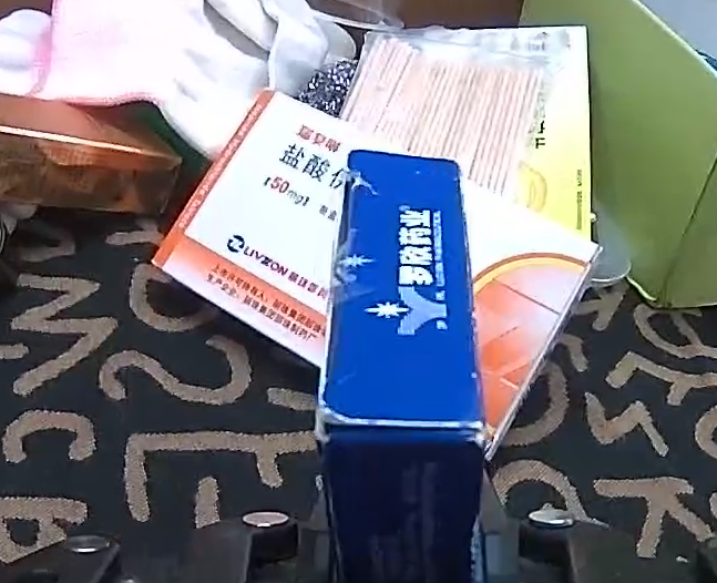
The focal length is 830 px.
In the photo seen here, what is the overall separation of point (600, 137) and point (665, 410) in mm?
119

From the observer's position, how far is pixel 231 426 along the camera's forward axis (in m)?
0.22

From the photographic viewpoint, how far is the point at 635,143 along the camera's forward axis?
0.29m

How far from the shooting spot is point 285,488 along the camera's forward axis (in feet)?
0.68

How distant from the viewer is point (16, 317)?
234 millimetres

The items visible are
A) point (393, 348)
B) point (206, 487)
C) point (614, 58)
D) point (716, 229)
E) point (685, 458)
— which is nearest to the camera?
point (393, 348)

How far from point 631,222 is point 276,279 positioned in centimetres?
14.4

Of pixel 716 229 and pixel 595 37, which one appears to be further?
pixel 595 37

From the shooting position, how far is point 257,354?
24.0 centimetres

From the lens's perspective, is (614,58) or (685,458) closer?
(685,458)

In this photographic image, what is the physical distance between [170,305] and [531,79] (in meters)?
0.15

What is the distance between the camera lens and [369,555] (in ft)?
0.30

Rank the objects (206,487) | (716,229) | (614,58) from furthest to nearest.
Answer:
(614,58) → (716,229) → (206,487)

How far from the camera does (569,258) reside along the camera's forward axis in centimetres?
21.6

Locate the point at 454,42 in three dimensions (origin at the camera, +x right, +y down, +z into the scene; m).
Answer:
(0.036, -0.094, 0.299)

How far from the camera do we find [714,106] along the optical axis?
24.5cm

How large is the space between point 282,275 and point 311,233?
0.01m

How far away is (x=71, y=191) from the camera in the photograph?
0.832 feet

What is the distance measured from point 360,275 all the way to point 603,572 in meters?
0.04

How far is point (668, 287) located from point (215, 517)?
0.18 meters

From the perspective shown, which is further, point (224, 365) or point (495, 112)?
point (495, 112)

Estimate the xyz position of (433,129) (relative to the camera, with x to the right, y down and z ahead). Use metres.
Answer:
(0.025, -0.054, 0.268)

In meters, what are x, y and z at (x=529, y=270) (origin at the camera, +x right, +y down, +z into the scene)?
(0.045, -0.005, 0.216)
